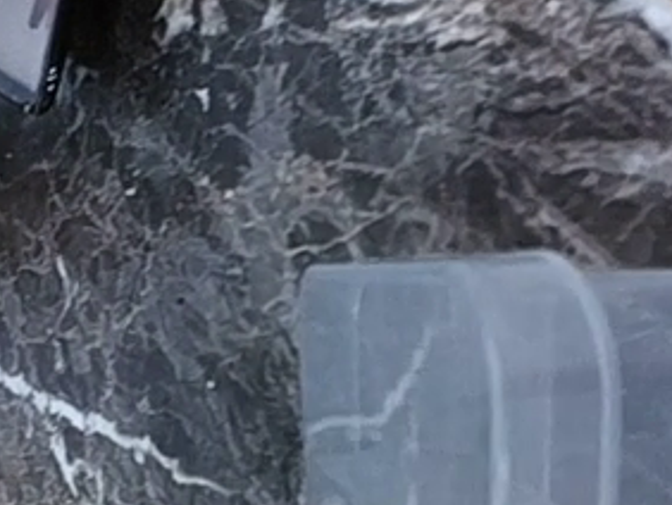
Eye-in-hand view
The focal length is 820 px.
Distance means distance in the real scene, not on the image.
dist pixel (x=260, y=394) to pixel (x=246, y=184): 3.8 centimetres
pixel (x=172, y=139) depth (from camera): 16.7 centimetres
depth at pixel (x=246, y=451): 15.2 centimetres
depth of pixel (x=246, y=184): 14.8 centimetres
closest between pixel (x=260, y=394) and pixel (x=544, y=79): pixel (x=544, y=79)
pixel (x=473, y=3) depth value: 10.7 centimetres
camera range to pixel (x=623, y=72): 9.1 centimetres
